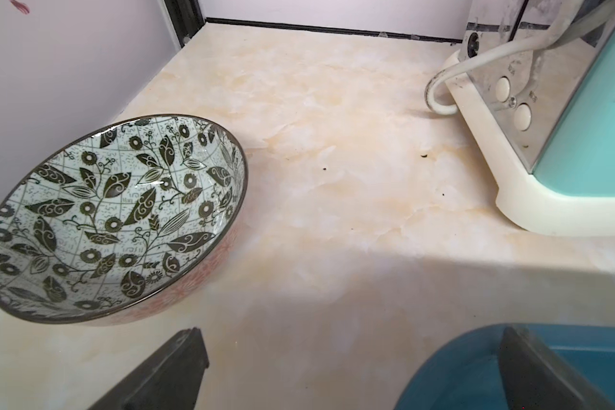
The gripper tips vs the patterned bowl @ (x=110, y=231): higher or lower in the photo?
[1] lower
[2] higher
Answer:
1
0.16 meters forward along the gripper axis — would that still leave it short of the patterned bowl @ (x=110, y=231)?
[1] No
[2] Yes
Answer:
1
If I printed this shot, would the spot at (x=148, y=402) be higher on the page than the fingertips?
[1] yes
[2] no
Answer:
2
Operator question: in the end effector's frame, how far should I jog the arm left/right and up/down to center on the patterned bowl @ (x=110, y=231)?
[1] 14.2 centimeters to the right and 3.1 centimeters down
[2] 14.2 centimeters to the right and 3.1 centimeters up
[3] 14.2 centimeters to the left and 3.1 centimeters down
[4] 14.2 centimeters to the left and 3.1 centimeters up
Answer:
3
